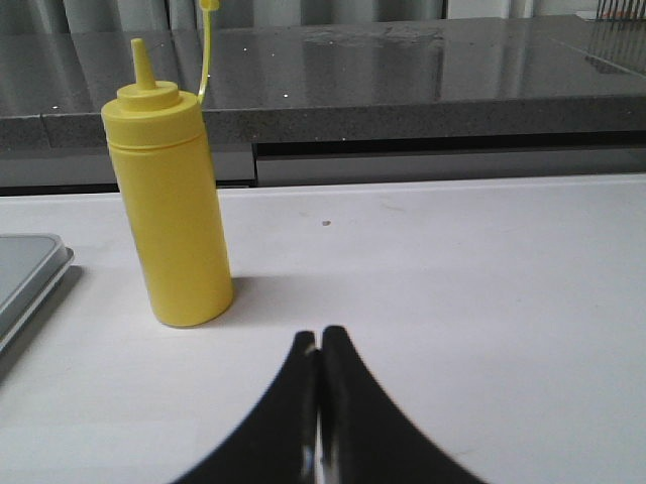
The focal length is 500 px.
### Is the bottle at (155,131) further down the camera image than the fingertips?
No.

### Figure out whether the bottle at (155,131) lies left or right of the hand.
Left for the bottle at (155,131).

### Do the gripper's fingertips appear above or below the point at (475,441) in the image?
The gripper's fingertips appear above the point at (475,441) in the image.

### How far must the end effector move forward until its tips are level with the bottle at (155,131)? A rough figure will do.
Roughly 20 centimetres ahead of the tips.

